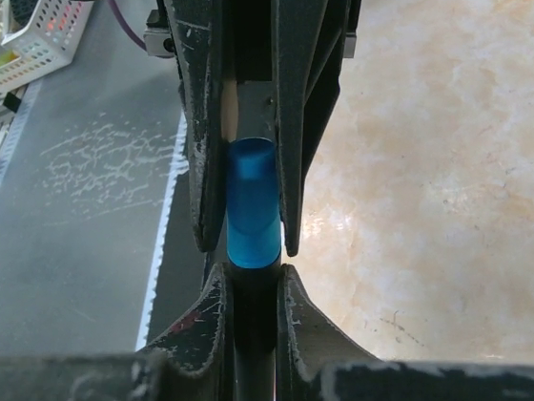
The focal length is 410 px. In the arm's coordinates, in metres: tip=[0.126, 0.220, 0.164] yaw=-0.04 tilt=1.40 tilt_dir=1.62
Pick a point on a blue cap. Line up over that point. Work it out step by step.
Blue cap: pixel (254, 210)
Spot straight below the gripper: (368, 354)
Gap right in the image: about 0.018 m (measured in the arm's xy plane; from this camera angle, the point appears left of the landing spot)
Gap up in the image: about 0.000 m
Image right, in the arm's axes = (cos(yaw), sin(yaw)) = (cos(-0.04), sin(-0.04)) = (0.999, -0.040)
Image up, in the arm's axes = (-sin(yaw), cos(yaw)) = (0.040, 0.999)
Move = gap right * image right + gap up * image up = 0.018 * (0.999, -0.040) + 0.000 * (0.040, 0.999) = (0.018, -0.001) m
Goal = tip + move = (0.126, 0.220) + (0.018, -0.001) = (0.144, 0.219) m
Distance to move = sqrt(0.018^2 + (-0.001)^2) = 0.018 m
Lined up before the move (within 0.02 m)? 0.018 < 0.02, so yes
